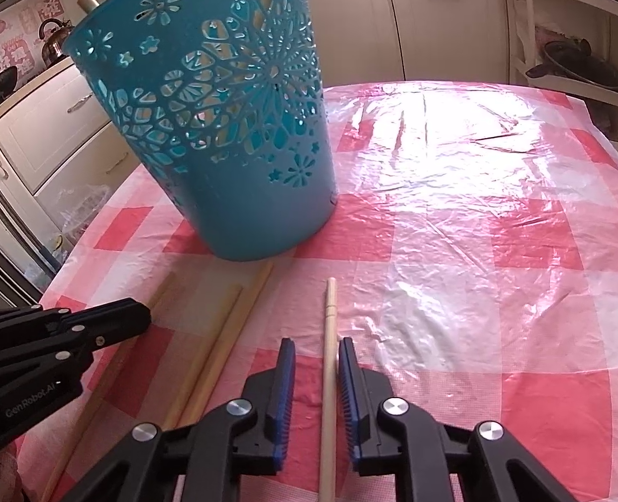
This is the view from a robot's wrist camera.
<question>What's the z-distance of pixel (197, 457) from the camera? Answer in a sentence.</question>
<answer>The estimated depth of pixel (197, 457) from the camera is 5.5 centimeters.</answer>
<question>Now find how far pixel (511, 122) is from pixel (136, 352). Tell me briefly.</question>
<answer>Straight-line distance, pixel (136, 352) to pixel (511, 122): 34.5 centimeters.</answer>
<question>Give me the depth of pixel (517, 266). Answer in a sentence.</question>
<answer>Seen from the camera, pixel (517, 266) lies at a depth of 13.3 centimeters.</answer>
